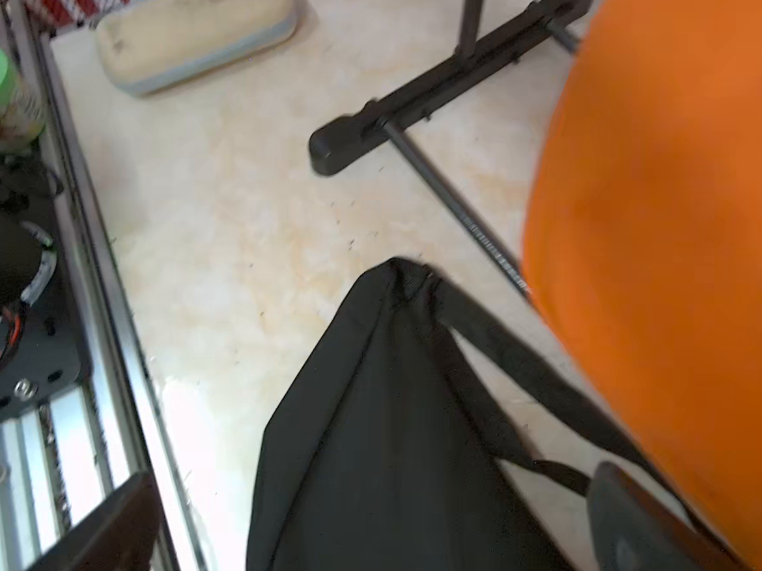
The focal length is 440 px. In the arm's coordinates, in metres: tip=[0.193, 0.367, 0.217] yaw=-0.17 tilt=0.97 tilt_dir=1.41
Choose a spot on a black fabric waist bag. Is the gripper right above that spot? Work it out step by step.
Black fabric waist bag: at (402, 548)
Going straight down, the gripper lands at: (372, 507)
Offset right in the picture ≈ 0.018 m
Offset up in the picture ≈ -0.019 m
Picture right, in the arm's axes = (cos(yaw), sin(yaw)) = (cos(-0.17), sin(-0.17)) = (0.986, -0.169)
Picture up, in the arm's axes = (-sin(yaw), cos(yaw)) = (0.169, 0.986)
Move = offset right · picture right + offset up · picture up = 0.018 · (0.986, -0.169) + (-0.019) · (0.169, 0.986) = (0.015, -0.022) m
New position = tip + move = (0.193, 0.367) + (0.015, -0.022) = (0.208, 0.345) m
Length of the move = √(0.015² + (-0.022)²) = 0.027 m
Lined up (within 0.02 m)? 0.027 ≥ 0.02, so no
